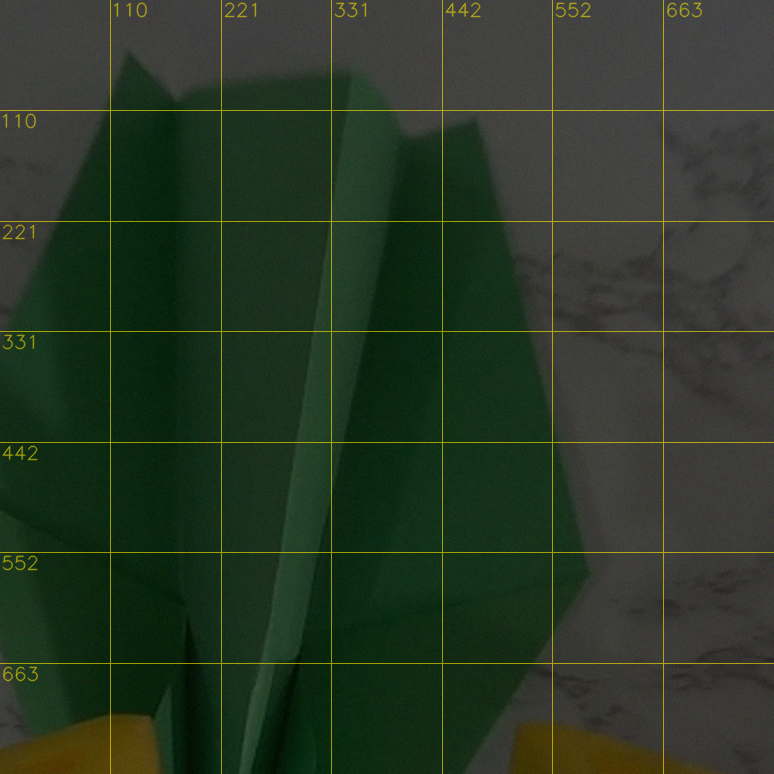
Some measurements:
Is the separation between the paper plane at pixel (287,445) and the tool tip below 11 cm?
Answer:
Yep.
